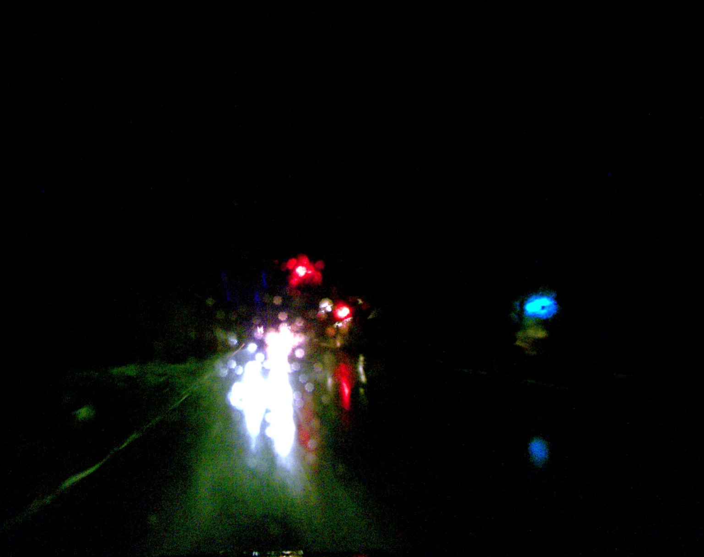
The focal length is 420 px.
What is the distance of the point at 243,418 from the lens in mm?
7728

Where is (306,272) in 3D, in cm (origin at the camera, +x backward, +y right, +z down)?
(-3560, -377, -55)

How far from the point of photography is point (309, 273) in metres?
35.6

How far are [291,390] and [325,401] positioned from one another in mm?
2228

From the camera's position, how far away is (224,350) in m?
29.6

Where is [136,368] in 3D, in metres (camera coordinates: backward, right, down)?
(-19.03, -10.74, 4.33)

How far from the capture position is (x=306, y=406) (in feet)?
30.2

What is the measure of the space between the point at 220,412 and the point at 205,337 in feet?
70.8

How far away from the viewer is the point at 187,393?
1116 cm

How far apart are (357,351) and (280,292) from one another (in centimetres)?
2429

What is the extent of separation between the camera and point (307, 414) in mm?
8371

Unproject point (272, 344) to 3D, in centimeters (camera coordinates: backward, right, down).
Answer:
(-2438, -461, 384)

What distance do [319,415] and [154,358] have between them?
58.4 feet

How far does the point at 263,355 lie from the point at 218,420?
1537 cm

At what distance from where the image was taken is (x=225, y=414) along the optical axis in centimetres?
824

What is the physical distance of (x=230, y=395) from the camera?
10770mm

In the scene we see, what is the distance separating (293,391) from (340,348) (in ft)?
69.6

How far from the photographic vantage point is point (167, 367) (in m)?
19.6
